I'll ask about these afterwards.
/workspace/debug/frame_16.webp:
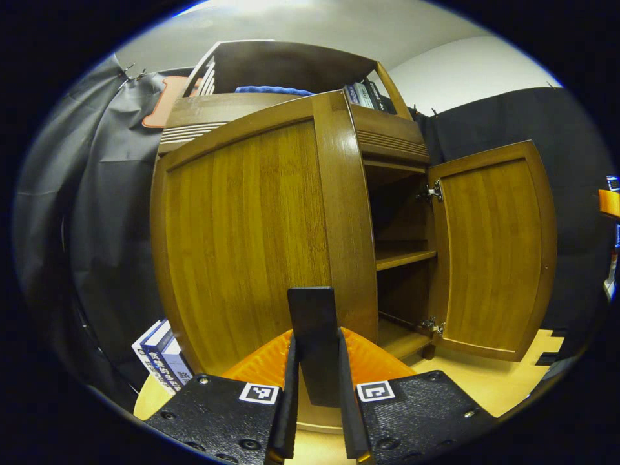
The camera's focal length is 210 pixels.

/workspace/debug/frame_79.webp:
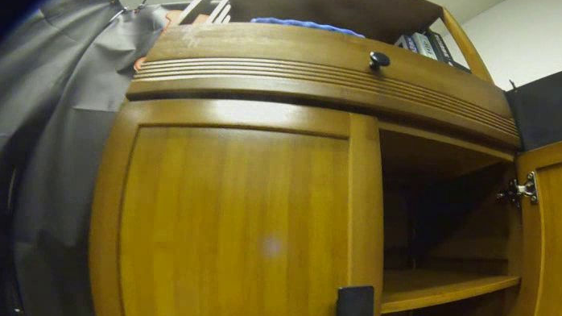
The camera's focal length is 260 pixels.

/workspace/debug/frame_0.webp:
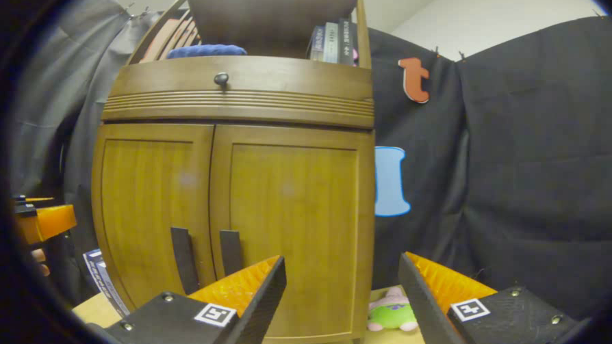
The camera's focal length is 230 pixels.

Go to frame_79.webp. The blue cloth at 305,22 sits 0.342 metres from the camera.
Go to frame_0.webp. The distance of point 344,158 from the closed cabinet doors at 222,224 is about 0.241 metres.
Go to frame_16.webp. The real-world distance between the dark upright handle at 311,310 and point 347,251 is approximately 0.057 metres.
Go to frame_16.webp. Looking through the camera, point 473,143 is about 0.948 metres away.
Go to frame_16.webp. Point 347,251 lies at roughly 0.150 metres from the camera.
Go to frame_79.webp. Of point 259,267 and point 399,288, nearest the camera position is point 259,267.
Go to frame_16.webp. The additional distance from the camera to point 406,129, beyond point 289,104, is 0.232 metres.
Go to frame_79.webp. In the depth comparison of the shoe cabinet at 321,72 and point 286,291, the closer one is point 286,291.
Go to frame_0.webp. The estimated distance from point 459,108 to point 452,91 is 0.124 metres.
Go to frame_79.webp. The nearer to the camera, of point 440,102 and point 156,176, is point 156,176.
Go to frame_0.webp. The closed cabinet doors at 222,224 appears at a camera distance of 0.331 metres.
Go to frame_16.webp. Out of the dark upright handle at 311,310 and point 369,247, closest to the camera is the dark upright handle at 311,310.
